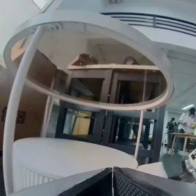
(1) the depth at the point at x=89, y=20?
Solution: 5.3 in
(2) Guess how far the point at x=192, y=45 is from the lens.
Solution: 74.5 in
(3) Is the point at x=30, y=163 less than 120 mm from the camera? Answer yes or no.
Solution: no
